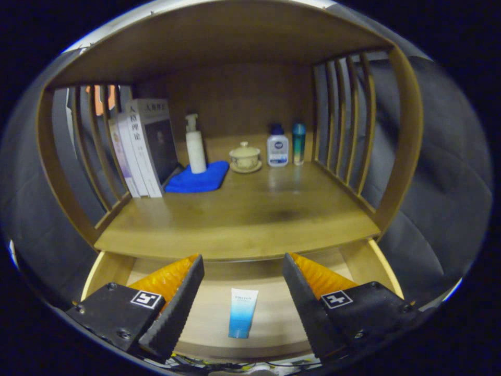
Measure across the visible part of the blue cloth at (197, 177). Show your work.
Real size ≈ 14.3 cm
Endpoints: (168, 182), (225, 174)
Apparent size = √((225 - 168)² + (182 - 174)²) = 58 px
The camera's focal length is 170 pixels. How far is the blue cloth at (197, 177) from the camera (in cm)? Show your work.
Depth = focal length · real size / apparent size = 170 · 14.3 / 58 = 41.9 cm
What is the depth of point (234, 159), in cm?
42.2
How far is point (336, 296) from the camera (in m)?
0.061
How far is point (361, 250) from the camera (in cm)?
22.4
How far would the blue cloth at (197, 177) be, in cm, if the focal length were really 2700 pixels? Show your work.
Depth = focal length · real size / apparent size = 2700 · 14.3 / 58 = 665.7 cm
